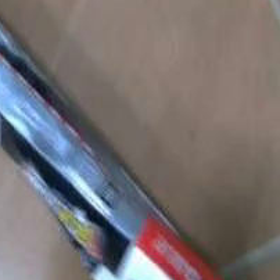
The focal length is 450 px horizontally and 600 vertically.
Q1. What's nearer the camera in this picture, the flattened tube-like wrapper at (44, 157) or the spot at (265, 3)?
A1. the flattened tube-like wrapper at (44, 157)

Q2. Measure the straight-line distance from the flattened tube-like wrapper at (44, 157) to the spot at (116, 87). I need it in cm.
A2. 5 cm

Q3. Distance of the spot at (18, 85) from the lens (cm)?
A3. 19 cm

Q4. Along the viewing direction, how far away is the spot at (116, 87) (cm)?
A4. 22 cm

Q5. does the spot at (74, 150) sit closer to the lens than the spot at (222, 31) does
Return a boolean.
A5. true

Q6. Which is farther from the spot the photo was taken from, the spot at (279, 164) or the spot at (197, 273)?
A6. the spot at (279, 164)

